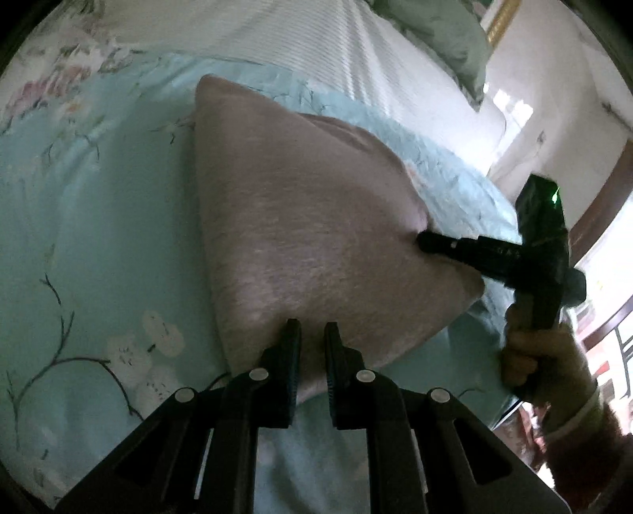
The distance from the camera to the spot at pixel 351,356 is 4 inches.
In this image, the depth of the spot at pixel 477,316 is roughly 9 inches.
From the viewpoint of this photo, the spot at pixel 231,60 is 14 inches away.
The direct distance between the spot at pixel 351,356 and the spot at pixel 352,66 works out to 24 inches.
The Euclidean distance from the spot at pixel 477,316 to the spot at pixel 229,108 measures 13 inches.
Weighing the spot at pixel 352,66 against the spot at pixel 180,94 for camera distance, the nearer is the spot at pixel 180,94.
